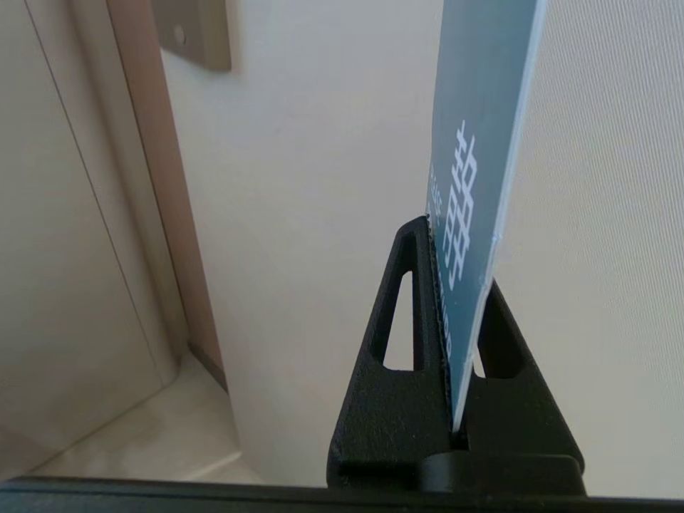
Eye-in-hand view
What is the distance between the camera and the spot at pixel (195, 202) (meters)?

0.575 meters.

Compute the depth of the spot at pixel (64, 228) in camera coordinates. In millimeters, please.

791 millimeters.

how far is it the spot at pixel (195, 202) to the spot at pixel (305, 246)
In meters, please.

0.197 meters.

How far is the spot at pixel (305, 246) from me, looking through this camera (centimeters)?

45.0 centimeters.

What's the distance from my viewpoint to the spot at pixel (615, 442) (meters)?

0.290 meters.

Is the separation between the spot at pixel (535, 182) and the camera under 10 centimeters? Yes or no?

No.

